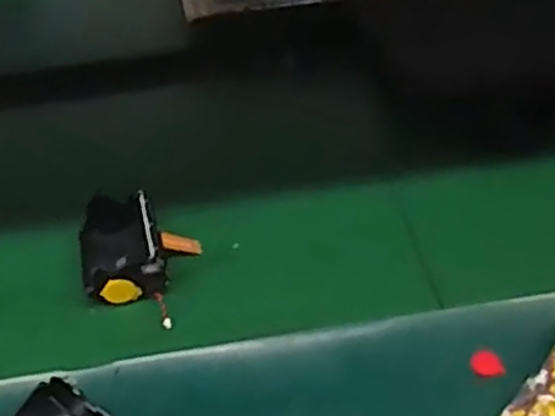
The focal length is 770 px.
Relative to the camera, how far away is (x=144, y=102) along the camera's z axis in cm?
67.5

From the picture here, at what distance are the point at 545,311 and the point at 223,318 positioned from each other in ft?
0.622

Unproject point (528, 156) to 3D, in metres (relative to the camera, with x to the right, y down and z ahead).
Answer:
(0.194, -0.041, 0.602)

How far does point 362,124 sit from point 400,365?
26.5cm

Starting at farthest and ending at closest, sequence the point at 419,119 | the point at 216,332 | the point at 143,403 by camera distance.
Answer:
the point at 419,119, the point at 216,332, the point at 143,403

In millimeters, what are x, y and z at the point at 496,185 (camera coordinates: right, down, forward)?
(163, -17, 580)

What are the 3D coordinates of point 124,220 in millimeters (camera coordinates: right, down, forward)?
(-105, 9, 522)

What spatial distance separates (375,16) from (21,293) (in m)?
0.385

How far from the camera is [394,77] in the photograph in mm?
663

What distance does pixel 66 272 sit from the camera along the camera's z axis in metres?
0.504

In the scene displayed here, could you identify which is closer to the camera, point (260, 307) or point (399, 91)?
point (260, 307)

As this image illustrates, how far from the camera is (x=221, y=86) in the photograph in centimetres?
67.3

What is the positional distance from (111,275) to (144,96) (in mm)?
249

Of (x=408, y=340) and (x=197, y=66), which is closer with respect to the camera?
(x=408, y=340)

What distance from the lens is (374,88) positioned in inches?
25.98

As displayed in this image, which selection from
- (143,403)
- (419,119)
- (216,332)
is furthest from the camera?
(419,119)

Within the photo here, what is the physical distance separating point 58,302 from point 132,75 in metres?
0.258

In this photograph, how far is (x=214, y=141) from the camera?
0.667 m

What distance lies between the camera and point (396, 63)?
26.32 inches

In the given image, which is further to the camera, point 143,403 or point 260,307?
point 260,307

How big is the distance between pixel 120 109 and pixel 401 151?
0.812 feet

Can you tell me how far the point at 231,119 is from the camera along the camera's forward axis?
2.192 ft

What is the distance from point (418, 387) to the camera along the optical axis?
430mm
